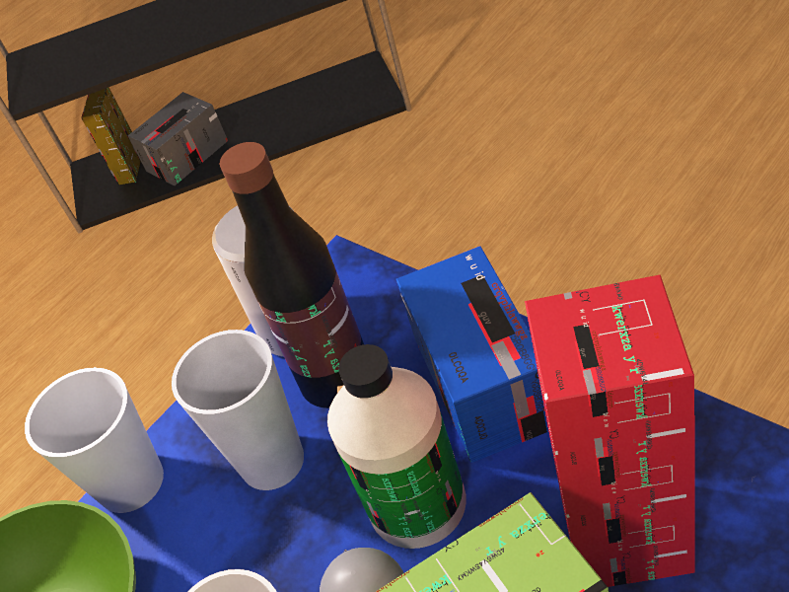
distance from the cup located at 79,421 to the box located at 620,426 is roughly 0.43 m
Depth-wise, of the surface at 20,38 and the box located at 620,426, the nearer is the box located at 620,426.
Subtracting the depth of the surface at 447,527 from that of the surface at 133,188 gives 1.31 m.
